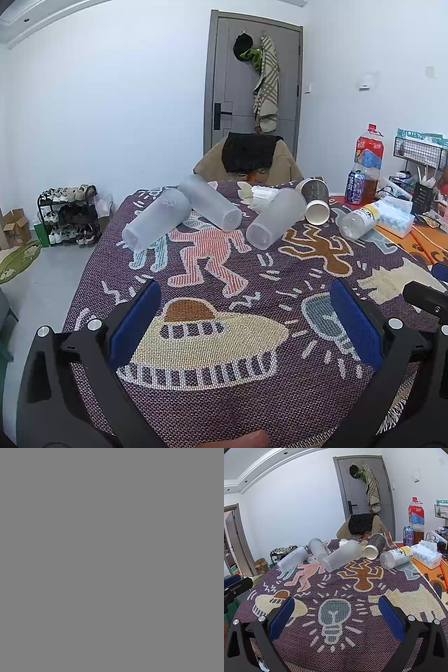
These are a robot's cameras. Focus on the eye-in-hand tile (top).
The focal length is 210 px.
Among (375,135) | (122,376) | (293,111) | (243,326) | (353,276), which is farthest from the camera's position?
(293,111)

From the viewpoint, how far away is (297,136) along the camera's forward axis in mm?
1878

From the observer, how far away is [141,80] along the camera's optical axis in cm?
140.3

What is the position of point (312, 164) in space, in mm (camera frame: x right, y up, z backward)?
(775, 531, -1701)

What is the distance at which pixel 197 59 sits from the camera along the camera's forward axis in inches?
55.30

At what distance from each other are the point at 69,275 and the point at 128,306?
179.6 centimetres

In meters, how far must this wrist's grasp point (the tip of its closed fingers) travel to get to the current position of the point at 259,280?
0.210

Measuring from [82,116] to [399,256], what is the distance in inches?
88.01

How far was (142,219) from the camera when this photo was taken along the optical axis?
1.308ft

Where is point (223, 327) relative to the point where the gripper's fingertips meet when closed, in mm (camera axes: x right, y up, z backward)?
(-15, -99, -117)

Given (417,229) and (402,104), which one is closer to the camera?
(417,229)

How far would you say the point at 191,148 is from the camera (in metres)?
1.778

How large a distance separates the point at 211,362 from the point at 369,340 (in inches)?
7.61

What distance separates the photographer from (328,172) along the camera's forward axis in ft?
4.915

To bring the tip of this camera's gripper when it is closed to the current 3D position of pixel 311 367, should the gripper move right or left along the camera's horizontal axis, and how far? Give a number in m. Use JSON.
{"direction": "right", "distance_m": 0.083}

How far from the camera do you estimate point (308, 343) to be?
217 millimetres

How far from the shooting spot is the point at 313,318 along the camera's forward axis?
0.830 ft

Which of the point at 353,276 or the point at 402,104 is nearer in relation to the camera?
the point at 353,276

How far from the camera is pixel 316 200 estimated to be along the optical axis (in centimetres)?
47.8

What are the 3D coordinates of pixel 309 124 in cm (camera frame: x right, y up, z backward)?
(75.8, 89.8, -164.8)

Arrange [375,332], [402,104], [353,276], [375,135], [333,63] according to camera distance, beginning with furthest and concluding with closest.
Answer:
[333,63] → [402,104] → [375,135] → [353,276] → [375,332]

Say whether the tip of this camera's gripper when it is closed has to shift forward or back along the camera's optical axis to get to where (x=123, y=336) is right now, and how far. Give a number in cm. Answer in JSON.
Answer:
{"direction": "back", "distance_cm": 6.0}

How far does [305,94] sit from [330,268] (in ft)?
6.179

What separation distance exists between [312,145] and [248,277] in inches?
67.28

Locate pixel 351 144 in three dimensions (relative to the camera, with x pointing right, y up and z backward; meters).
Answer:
(0.861, 0.548, -1.178)

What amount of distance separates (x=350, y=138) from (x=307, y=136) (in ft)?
1.933
